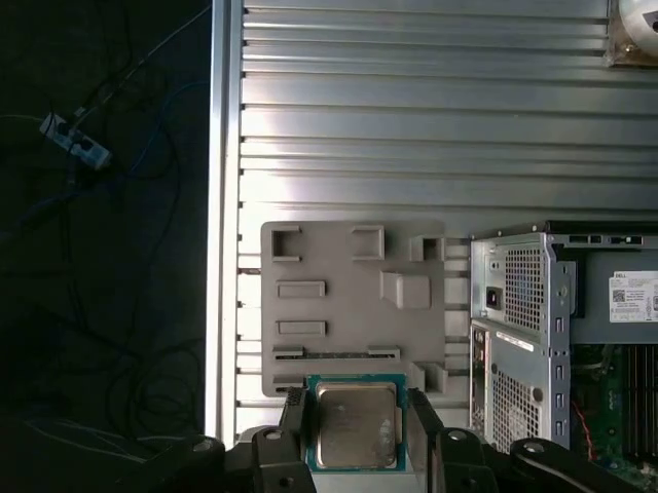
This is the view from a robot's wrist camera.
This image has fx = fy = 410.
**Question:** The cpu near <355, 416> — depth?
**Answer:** roughly 14.6cm

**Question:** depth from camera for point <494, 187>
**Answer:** roughly 49.7cm

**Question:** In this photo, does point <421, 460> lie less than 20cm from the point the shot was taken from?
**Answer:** yep

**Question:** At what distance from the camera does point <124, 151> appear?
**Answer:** roughly 133.5cm

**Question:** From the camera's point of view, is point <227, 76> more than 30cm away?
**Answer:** yep

